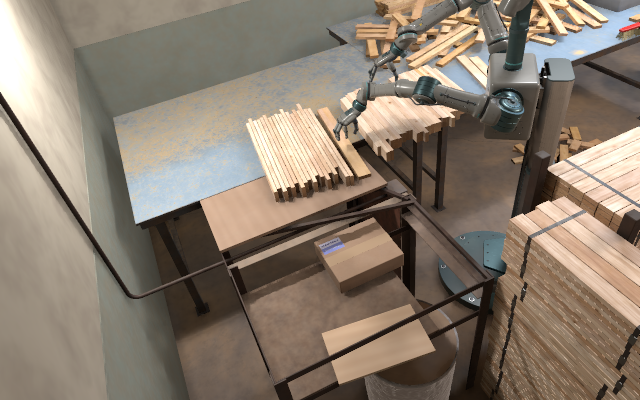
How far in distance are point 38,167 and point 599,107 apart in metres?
3.683

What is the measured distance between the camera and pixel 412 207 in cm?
187.8

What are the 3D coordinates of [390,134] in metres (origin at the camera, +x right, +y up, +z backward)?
(0.322, 0.300, -2.119)

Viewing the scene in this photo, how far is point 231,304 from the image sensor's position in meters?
2.549

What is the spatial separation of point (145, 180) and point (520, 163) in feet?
7.790

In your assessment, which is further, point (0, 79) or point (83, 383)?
point (0, 79)

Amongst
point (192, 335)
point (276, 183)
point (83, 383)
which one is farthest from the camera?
point (192, 335)

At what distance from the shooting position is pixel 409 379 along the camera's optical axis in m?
1.674

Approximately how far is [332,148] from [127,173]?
1.004m

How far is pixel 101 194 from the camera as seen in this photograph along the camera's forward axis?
201.9 centimetres

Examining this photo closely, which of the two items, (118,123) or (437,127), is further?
(118,123)

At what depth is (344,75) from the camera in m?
2.717

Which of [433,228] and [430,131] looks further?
[430,131]

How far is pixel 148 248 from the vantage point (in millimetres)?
2757

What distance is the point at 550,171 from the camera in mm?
1505

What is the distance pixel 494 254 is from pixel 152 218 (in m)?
1.674

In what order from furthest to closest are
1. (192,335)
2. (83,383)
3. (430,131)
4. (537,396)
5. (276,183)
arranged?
(192,335) > (430,131) > (276,183) > (537,396) > (83,383)

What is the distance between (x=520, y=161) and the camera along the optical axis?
311.6 centimetres

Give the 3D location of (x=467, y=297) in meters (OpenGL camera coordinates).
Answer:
(0.745, -0.492, -2.340)

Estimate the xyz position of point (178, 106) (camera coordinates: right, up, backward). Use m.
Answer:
(-0.820, 0.542, -2.687)

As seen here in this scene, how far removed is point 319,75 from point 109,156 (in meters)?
1.308

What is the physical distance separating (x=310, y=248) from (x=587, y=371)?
1.704 meters

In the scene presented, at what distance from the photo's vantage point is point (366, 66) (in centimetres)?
276.8
